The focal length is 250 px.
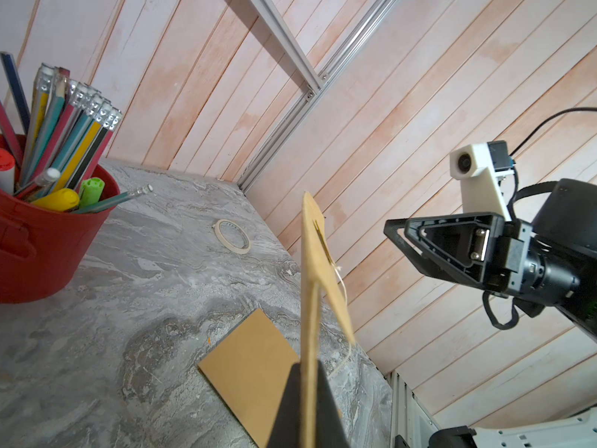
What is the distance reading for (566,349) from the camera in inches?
22.42

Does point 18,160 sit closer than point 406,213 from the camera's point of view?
Yes

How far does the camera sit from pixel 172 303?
35.5 centimetres

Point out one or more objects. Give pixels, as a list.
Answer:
- bag (310, 310)

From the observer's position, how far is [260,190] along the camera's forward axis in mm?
853

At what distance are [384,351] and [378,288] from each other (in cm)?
17.6

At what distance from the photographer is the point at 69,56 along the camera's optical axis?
0.363m

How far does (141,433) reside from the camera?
0.236 metres

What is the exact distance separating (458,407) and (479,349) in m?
0.165

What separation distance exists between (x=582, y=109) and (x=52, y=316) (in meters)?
0.930

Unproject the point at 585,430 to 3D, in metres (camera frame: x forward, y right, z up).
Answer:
(0.343, 0.418, -0.280)

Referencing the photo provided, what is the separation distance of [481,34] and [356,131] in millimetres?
359

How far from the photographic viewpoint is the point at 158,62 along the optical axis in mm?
447

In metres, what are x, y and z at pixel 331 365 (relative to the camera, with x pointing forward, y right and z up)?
(0.510, 0.069, -0.273)

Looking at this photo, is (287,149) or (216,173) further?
(287,149)

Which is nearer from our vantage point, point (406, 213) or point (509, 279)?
point (509, 279)

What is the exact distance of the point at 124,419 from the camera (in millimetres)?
235

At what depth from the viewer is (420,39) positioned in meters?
0.659
